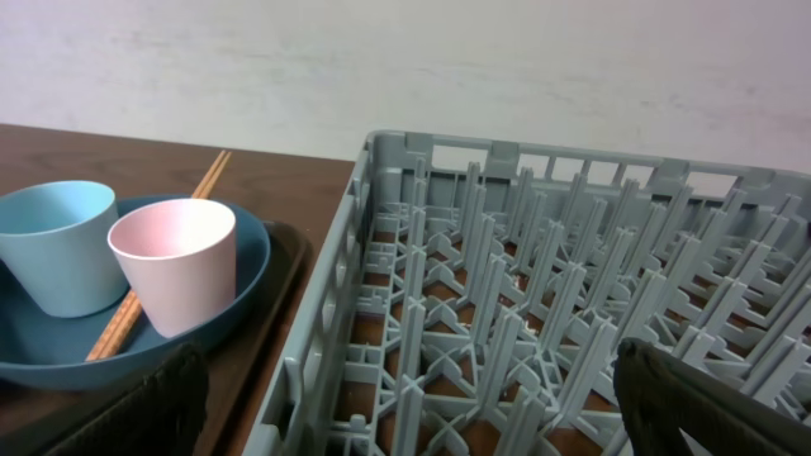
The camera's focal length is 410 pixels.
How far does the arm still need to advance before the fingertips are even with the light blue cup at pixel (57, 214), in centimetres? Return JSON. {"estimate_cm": 20.6}
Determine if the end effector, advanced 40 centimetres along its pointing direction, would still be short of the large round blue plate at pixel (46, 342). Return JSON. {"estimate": false}
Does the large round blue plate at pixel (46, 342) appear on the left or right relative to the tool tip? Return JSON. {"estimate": "left"}
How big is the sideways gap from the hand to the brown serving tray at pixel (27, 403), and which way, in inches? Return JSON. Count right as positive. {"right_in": -9.1}
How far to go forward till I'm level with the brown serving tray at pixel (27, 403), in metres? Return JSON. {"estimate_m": 0.110}
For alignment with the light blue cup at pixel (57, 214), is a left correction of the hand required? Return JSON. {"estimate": true}
